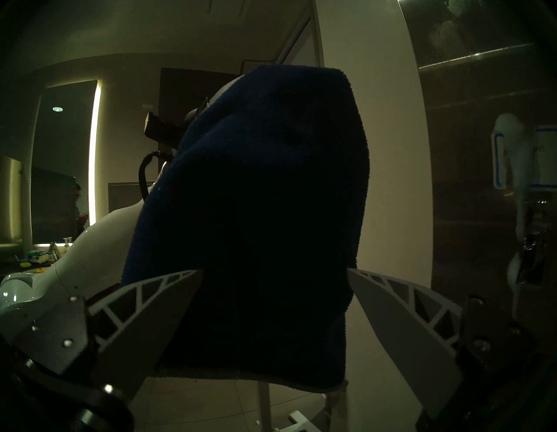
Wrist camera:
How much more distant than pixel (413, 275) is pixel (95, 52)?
1.11 metres.

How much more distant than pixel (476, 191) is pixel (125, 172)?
1.52 metres.

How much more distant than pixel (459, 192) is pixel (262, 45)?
1.44 metres.

